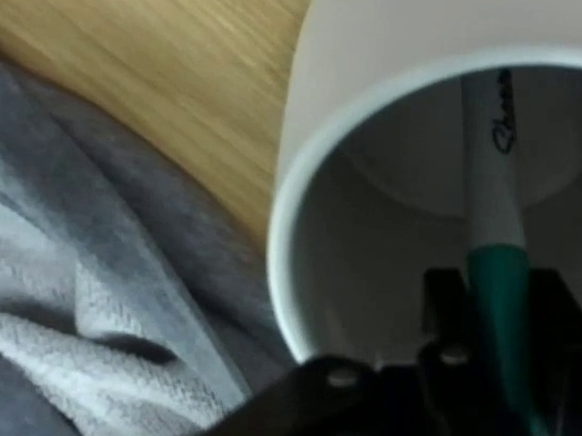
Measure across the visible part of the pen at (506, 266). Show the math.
Real span: about 1.2 cm
Endpoints: (467, 271), (528, 264)
Apparent span = sqrt((528 - 467)^2 + (271 - 264)^2) = 61 px
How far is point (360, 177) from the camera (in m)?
0.22
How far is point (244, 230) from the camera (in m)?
0.24
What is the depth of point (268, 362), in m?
0.24
